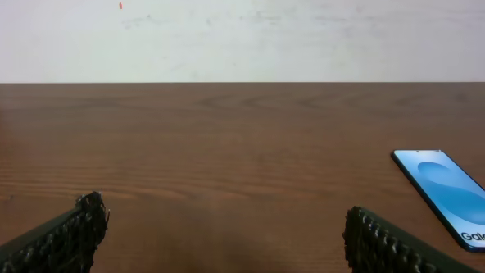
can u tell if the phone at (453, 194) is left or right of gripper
right
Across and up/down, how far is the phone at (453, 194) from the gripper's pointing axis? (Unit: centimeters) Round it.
right: 27 / down: 14
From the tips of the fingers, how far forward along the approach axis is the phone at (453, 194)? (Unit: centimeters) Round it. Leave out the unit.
18
